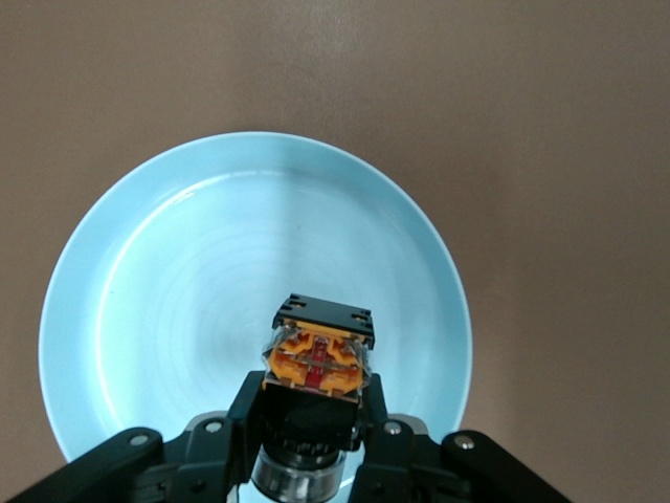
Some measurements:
The estimated distance from the pale blue round plate seen at (190, 253) to the orange switch seen at (316, 351) is 9.3 cm.
The spot at pixel (452, 296) sits 17.9 cm from the camera.
The orange switch seen at (316, 351) lies at roughly 13.2 cm from the camera.
Seen from the camera, the pale blue round plate seen at (190, 253) lies at a depth of 19.2 cm.
